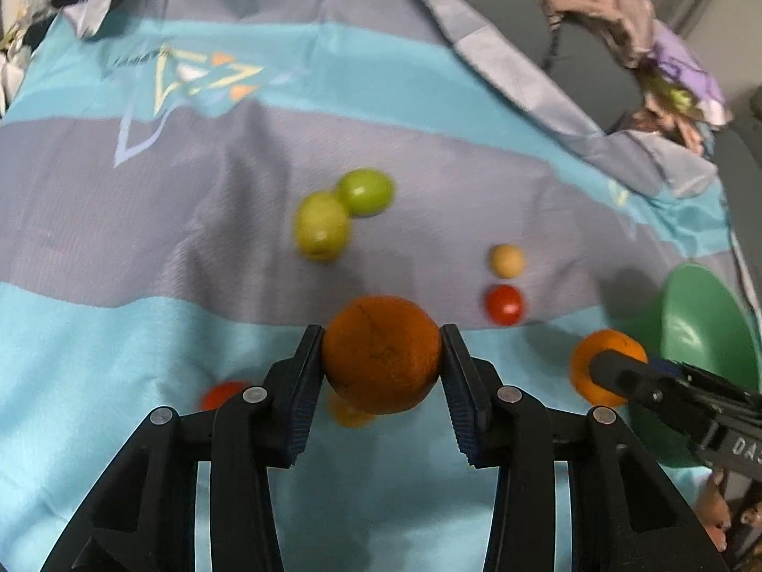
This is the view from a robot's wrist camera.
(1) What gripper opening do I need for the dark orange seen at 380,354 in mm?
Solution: 39
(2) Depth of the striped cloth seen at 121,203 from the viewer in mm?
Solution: 170
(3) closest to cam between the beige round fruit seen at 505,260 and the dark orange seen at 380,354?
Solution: dark orange
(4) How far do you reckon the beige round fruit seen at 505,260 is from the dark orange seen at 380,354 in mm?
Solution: 165
